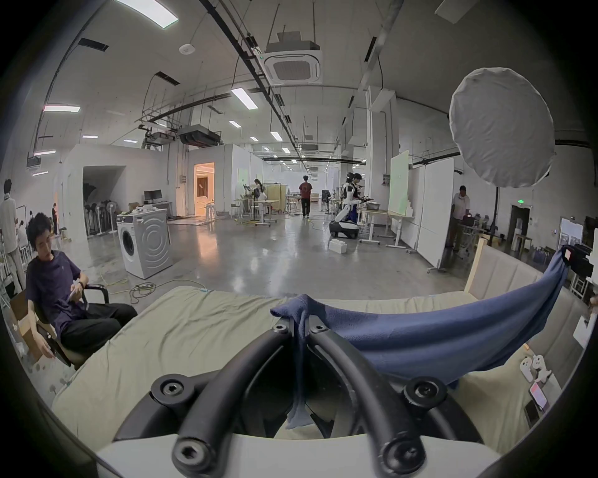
Input: Between the point at (239, 295) and the point at (262, 289), how much farther out is the latter?
A) 1 foot
B) 7 feet
C) 3 feet
D) 14 feet
Output: C)
Input: Check which of the point at (424, 171) and the point at (157, 232) is farther from the camera.
A) the point at (157, 232)
B) the point at (424, 171)
Output: B)
Input: Which sits in front relative to the camera, the point at (289, 213) or the point at (364, 251)?
A) the point at (289, 213)
B) the point at (364, 251)
Output: B)
Input: Looking at this photo, what's the depth of the point at (243, 152)?
A) 37 feet
B) 63 feet
C) 22 feet
D) 13 feet
Output: C)
Input: What is the true 3D distance from the point at (262, 289) to the point at (243, 152)?
A) 9 feet
B) 14 feet
C) 6 feet
D) 22 feet
Output: D)
Input: Could you work out the distance between the point at (157, 232) and the point at (424, 171)?
A) 46 feet
B) 26 feet
C) 80 feet
D) 15 feet
Output: D)
